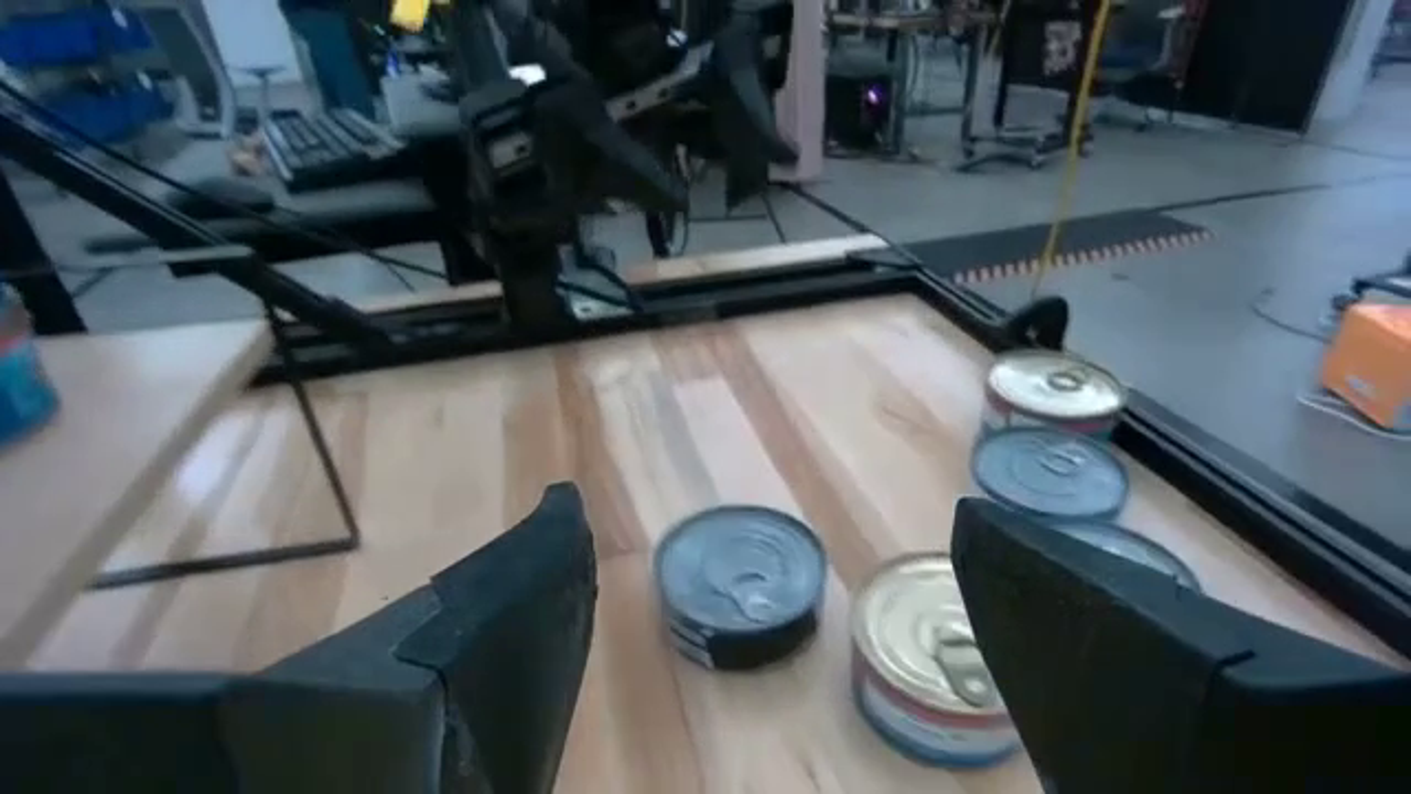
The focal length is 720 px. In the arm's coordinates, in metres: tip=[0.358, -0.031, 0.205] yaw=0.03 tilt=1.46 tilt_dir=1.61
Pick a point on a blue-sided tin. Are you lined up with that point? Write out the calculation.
Blue-sided tin: pixel (1050, 473)
Where the gripper would land if lowered straight down: below the picture
Error right in the picture ≈ 0.173 m
Error up in the picture ≈ 0.253 m
Picture right, in the arm's axes = (cos(yaw), sin(yaw)) = (cos(0.03), sin(0.03)) = (1.000, 0.030)
Picture up, in the arm's axes = (-sin(yaw), cos(yaw)) = (-0.030, 1.000)
Move = error right × picture right + error up × picture up = 0.173 × (1.000, 0.030) + 0.253 × (-0.030, 1.000) = (0.165, 0.258) m
Goal = tip + move = (0.358, -0.031) + (0.165, 0.258) = (0.523, 0.227) m
Distance to move = √(0.165² + 0.258²) = 0.306 m
Lined up (within 0.02 m)? 0.306 ≥ 0.02, so no
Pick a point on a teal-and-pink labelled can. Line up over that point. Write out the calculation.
Teal-and-pink labelled can: pixel (1050, 389)
Where the gripper would land if lowered straight down: below the picture
Error right in the picture ≈ 0.202 m
Error up in the picture ≈ 0.332 m
Picture right, in the arm's axes = (cos(yaw), sin(yaw)) = (cos(0.03), sin(0.03)) = (1.000, 0.030)
Picture up, in the arm's axes = (-sin(yaw), cos(yaw)) = (-0.030, 1.000)
Move = error right × picture right + error up × picture up = 0.202 × (1.000, 0.030) + 0.332 × (-0.030, 1.000) = (0.192, 0.338) m
Goal = tip + move = (0.358, -0.031) + (0.192, 0.338) = (0.550, 0.307) m
Distance to move = √(0.192² + 0.338²) = 0.389 m
Lined up already (within 0.02 m)? 0.389 ≥ 0.02, so no
